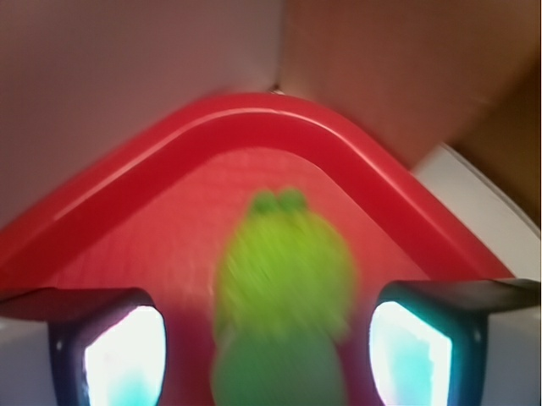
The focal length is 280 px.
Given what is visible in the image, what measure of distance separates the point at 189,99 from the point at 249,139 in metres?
0.031

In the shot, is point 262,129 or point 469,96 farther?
point 262,129

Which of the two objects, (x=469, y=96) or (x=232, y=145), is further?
(x=232, y=145)

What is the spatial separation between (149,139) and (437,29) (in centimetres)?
10.3

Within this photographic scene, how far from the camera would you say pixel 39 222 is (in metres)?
0.093

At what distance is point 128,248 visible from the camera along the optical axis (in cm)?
11.0

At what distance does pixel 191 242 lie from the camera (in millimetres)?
113

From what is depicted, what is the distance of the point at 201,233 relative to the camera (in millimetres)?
114

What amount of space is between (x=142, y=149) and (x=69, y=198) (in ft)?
0.104

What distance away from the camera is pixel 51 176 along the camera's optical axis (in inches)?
3.76

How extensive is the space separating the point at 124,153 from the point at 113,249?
0.038m

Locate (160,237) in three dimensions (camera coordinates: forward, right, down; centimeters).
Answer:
(11.3, -3.9, 1.2)

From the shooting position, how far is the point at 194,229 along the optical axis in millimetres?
115

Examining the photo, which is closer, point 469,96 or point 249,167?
point 469,96

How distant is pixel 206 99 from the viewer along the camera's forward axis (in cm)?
11.8

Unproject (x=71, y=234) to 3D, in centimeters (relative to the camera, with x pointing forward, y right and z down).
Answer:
(10.1, -7.0, 1.0)

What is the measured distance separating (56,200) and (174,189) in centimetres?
4.4

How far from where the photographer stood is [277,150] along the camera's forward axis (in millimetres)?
130

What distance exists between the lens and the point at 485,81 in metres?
0.072

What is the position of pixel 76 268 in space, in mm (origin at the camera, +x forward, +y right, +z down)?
(106, -71, 24)

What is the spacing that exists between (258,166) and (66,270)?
9.0 centimetres
